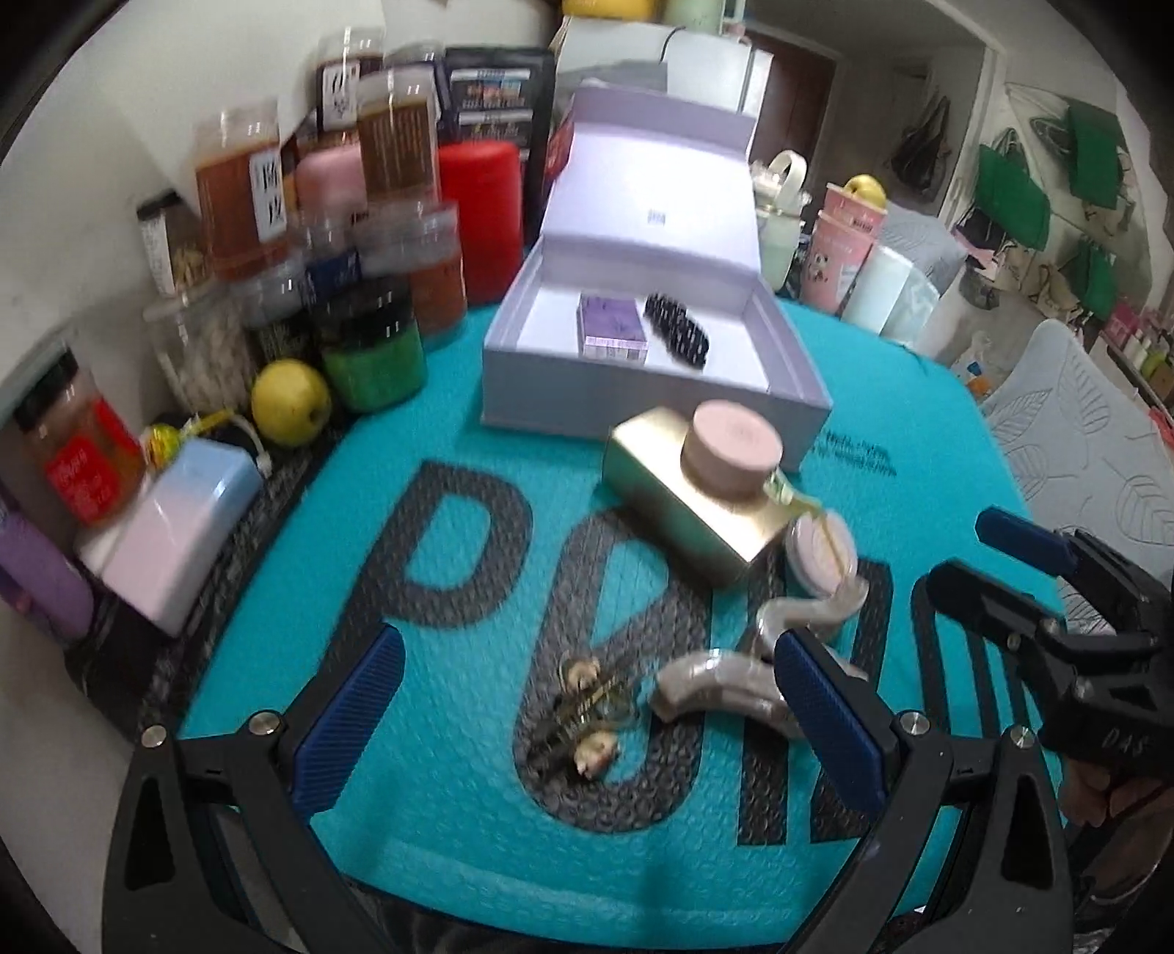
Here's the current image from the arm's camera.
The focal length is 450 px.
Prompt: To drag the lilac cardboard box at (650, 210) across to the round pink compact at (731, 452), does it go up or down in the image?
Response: Down

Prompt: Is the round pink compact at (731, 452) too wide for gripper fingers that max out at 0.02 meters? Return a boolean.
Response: True

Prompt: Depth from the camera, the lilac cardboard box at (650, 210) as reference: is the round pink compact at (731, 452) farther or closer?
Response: Closer

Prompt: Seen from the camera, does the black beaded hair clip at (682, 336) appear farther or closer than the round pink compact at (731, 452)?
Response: Farther

